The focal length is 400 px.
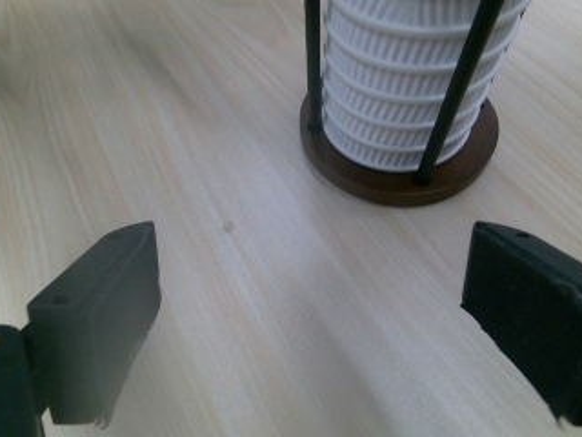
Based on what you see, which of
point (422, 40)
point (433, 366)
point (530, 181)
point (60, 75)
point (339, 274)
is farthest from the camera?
point (60, 75)

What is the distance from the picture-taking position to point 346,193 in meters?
0.211

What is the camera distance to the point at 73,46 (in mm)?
294

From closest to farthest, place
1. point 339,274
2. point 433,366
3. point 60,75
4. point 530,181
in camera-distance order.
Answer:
point 433,366 < point 339,274 < point 530,181 < point 60,75

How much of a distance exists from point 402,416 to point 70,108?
265 mm

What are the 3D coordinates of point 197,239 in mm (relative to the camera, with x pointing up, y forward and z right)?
(-11, 201, -48)

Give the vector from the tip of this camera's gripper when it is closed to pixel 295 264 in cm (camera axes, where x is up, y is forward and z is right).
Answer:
(-1.6, 7.9, -0.2)

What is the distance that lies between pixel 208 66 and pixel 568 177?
0.226m

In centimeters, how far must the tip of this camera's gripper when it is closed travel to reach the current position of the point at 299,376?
8.0

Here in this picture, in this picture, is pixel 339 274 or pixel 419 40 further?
pixel 339 274

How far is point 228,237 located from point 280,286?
3.8cm

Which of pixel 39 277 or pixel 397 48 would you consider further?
pixel 39 277

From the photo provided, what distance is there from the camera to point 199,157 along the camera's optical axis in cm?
22.9

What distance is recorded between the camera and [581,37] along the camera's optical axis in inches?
10.38

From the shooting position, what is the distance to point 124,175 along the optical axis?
0.225 metres

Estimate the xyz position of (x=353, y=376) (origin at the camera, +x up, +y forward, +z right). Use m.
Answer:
(-0.065, 0.165, 0.026)

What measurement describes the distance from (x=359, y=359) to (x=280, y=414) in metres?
0.039

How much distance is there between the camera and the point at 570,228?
195 millimetres

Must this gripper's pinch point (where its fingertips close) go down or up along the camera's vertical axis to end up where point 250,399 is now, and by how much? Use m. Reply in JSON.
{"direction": "down", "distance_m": 0.068}

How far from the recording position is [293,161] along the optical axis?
0.223 metres

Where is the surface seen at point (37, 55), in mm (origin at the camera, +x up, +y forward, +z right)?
(124, 292, -194)

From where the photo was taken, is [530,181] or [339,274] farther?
[530,181]

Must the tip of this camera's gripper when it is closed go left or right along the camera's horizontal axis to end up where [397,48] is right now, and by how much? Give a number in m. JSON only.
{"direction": "right", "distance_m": 0.034}

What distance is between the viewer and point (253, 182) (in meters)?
0.217

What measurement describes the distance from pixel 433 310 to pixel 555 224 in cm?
7.8

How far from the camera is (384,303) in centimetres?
18.0

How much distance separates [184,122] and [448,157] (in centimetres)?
15.4
